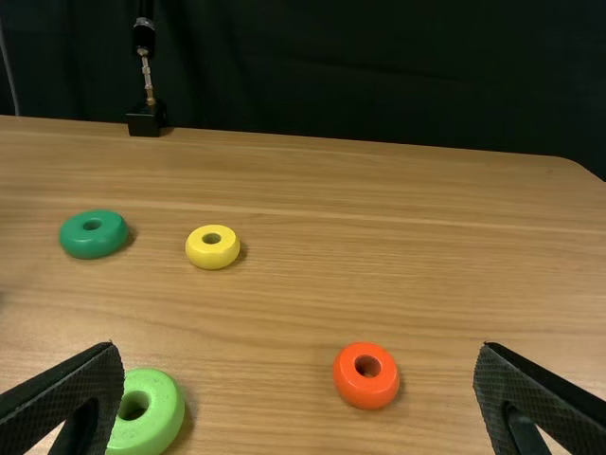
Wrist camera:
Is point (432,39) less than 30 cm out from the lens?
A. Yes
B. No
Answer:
B
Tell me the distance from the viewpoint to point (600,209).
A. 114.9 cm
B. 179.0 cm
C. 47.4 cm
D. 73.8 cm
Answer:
C
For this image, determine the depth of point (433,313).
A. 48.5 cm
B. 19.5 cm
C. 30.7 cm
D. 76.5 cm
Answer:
C
